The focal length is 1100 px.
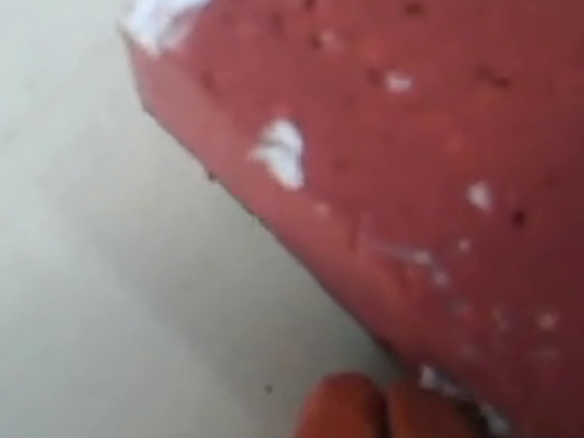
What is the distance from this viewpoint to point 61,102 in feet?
0.448

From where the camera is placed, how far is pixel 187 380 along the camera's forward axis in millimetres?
137

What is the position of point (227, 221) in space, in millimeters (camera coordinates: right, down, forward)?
(-8, 0, 139)

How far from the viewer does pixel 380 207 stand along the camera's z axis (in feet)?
0.307

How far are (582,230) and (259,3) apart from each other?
0.112 ft

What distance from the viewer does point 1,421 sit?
0.443 feet

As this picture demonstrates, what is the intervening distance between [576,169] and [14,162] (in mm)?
72

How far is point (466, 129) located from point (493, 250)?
11 millimetres

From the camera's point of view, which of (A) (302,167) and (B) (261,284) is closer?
(A) (302,167)

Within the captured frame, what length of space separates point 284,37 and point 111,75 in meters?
0.047

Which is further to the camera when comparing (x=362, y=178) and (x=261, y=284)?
(x=261, y=284)

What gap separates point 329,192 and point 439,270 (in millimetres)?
11

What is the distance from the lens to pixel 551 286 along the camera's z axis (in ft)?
0.303

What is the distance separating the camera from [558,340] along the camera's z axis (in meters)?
0.092

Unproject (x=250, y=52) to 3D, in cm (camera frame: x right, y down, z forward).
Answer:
(-0.4, -1.4, 9.5)

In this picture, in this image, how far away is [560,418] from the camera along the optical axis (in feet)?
0.304

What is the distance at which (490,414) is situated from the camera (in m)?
0.100

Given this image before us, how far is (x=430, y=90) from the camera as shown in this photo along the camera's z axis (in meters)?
0.094

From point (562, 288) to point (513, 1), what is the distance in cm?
2.5

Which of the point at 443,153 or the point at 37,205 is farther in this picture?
the point at 37,205

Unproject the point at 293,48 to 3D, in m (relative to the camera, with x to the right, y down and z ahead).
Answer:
(0.000, -0.015, 0.095)
